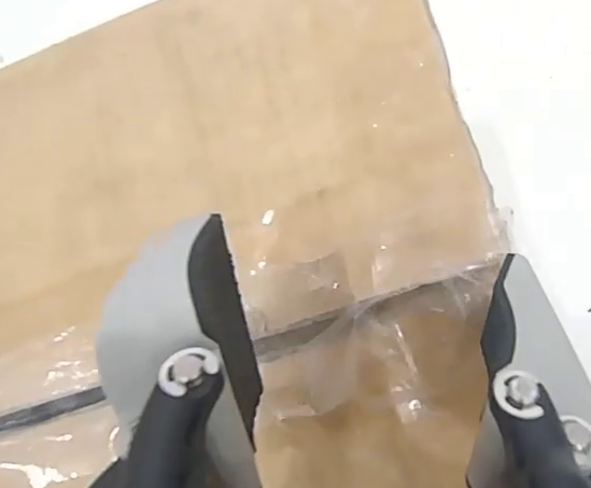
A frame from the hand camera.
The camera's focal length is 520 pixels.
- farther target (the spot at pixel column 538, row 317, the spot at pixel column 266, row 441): the spot at pixel column 266, row 441
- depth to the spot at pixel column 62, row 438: 16 cm
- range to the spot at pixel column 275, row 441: 14 cm
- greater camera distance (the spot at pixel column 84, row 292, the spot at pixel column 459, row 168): the spot at pixel column 84, row 292
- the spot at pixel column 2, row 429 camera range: 16 cm
